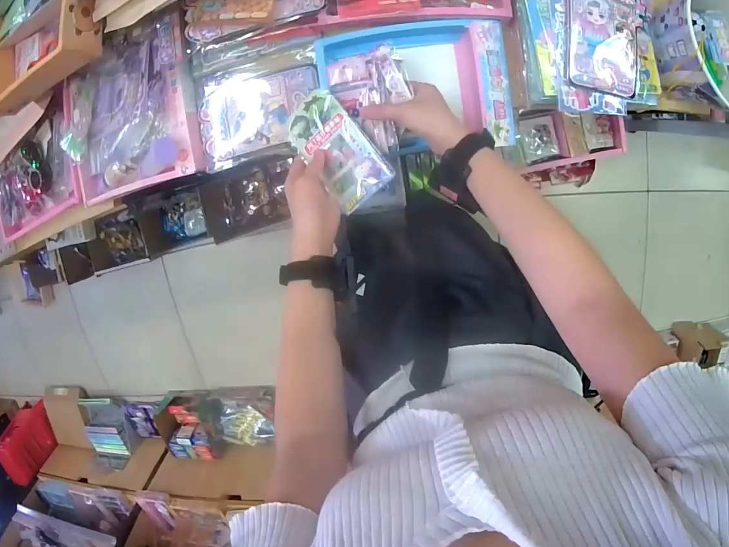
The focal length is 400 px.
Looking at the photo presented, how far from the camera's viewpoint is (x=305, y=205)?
41.8 centimetres

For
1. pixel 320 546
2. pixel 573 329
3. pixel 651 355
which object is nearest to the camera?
pixel 320 546

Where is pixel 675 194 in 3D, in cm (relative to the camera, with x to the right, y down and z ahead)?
(118.2, -33.6, 116.3)

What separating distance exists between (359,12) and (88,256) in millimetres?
1217

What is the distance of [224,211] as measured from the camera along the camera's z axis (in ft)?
3.941

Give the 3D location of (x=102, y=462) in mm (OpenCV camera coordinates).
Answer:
(-1224, 803, 1346)

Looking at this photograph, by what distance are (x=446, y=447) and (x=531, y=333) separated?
0.216 metres

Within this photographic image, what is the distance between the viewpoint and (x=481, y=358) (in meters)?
0.369

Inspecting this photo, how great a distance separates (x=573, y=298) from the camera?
0.303 m

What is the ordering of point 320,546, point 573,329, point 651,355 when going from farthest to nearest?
point 573,329 → point 651,355 → point 320,546

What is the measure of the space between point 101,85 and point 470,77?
1.618 feet

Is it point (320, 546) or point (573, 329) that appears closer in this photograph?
point (320, 546)

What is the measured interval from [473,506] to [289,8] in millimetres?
518

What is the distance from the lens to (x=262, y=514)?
0.252 metres

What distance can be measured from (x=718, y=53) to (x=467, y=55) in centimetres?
36.8

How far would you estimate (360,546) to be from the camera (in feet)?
0.594

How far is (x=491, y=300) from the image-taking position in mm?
469

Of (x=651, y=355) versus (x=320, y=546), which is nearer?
(x=320, y=546)

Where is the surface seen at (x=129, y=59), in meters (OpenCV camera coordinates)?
(-0.326, -0.289, 0.406)

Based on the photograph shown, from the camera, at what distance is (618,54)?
0.356 metres

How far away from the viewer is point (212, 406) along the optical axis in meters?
1.459

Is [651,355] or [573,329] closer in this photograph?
[651,355]

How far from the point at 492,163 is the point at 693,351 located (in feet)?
4.817
